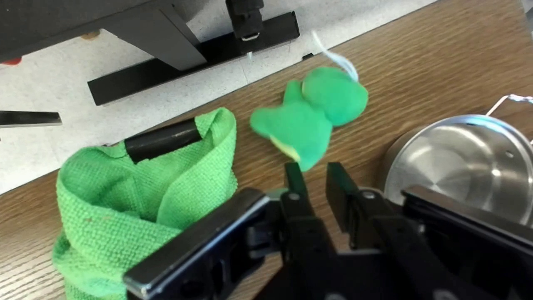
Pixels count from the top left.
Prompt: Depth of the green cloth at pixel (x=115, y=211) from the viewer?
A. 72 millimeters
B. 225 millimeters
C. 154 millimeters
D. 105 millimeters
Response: C

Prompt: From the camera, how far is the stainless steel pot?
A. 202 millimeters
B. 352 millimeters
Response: A

